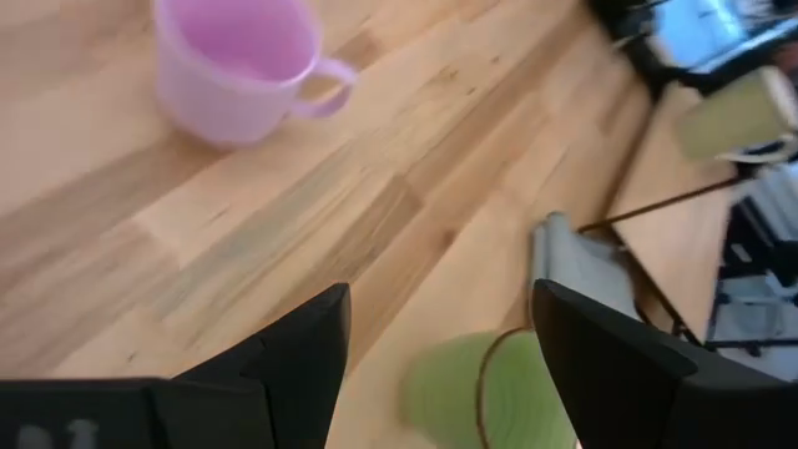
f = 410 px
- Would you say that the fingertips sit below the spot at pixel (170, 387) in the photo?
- no
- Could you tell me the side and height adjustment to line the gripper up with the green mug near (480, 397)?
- 1.3 inches right, 4.3 inches down
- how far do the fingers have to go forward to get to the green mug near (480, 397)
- around 3.2 inches
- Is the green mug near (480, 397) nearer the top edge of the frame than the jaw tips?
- no
